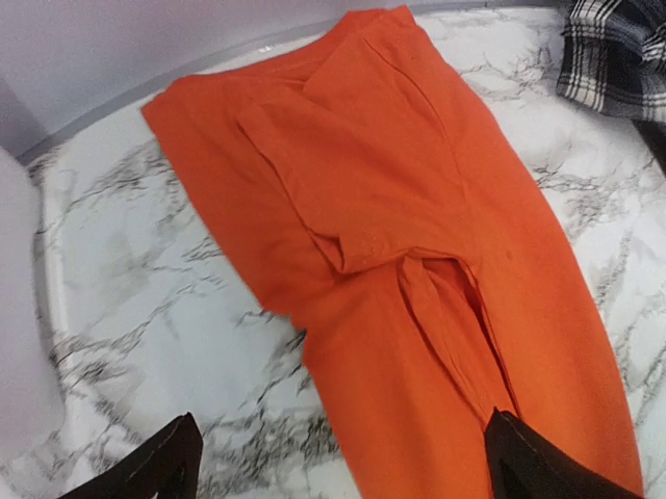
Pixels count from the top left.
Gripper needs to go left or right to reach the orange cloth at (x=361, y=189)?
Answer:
right
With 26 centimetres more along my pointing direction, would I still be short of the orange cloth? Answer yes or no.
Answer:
no
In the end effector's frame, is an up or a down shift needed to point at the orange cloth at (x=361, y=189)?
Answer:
up
